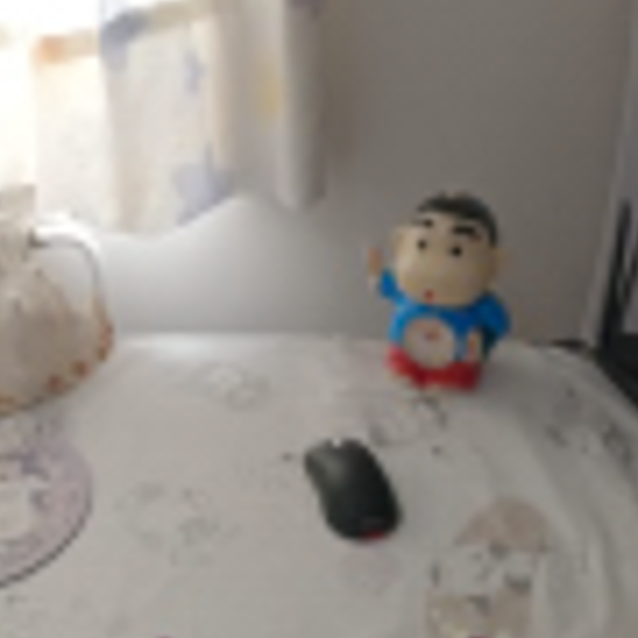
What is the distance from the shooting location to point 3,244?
0.915 metres

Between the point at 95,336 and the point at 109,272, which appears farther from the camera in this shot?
the point at 109,272

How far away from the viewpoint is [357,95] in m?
0.903

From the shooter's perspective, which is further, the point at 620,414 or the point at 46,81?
the point at 46,81

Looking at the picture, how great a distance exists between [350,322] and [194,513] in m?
0.592

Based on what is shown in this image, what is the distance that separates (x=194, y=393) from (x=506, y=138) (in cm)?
60.6

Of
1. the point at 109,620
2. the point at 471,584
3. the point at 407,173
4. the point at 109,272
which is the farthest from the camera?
the point at 109,272

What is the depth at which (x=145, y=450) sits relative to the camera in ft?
2.029

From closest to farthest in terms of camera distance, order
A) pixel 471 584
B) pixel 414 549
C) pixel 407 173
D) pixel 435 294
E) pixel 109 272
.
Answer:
pixel 471 584, pixel 414 549, pixel 435 294, pixel 407 173, pixel 109 272

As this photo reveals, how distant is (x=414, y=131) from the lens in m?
0.923

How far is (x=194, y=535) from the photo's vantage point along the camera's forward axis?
20.38 inches

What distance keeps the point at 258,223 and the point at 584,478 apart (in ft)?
2.124

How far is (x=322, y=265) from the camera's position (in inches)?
40.87

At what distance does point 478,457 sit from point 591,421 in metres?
0.169

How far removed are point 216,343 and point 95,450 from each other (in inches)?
9.49

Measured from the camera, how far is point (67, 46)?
0.768 m

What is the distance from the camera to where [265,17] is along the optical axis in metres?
0.791

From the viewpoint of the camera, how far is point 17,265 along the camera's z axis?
686mm

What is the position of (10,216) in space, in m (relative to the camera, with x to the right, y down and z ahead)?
(-0.519, -0.191, 0.955)

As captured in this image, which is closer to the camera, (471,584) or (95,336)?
(471,584)

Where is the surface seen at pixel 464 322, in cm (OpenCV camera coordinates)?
(15.9, 0.1, 67.1)

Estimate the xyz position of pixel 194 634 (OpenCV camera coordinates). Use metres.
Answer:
(-0.097, 0.238, 0.424)

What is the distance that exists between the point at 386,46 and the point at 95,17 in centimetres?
41.8
